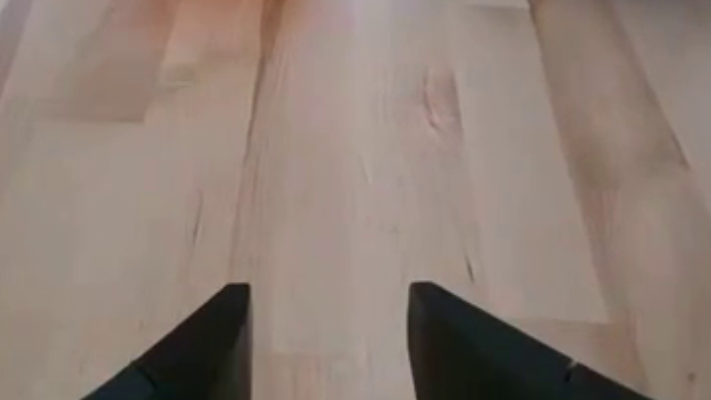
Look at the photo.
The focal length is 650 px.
distance camera the spot at (x=612, y=172)
(Unit: cm) about 28.1 cm
distance camera the spot at (x=170, y=269)
(Unit: cm) about 22.7 cm
distance camera the spot at (x=457, y=321)
(Unit: cm) about 8.9 cm
